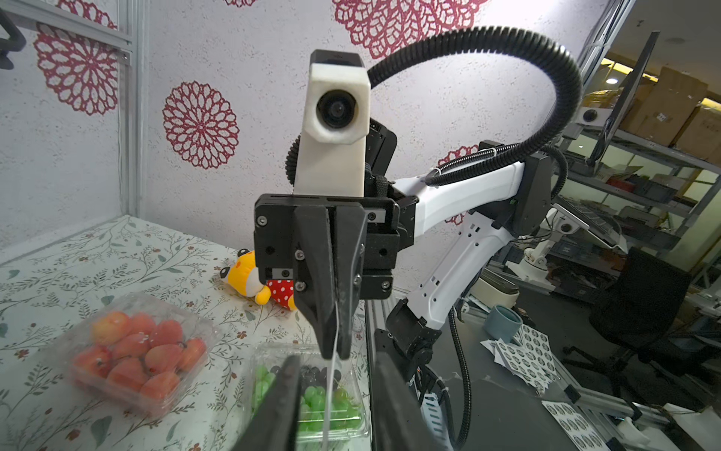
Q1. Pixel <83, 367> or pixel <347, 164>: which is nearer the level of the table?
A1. pixel <83, 367>

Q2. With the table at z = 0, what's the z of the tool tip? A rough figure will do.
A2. 33 cm

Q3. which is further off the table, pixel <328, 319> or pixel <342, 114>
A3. pixel <342, 114>

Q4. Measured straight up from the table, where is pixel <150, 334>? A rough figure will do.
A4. 6 cm

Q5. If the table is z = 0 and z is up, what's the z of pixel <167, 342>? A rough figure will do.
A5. 6 cm

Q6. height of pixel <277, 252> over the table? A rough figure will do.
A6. 31 cm

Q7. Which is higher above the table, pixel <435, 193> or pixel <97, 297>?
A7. pixel <435, 193>

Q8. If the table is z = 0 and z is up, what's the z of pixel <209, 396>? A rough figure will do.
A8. 0 cm

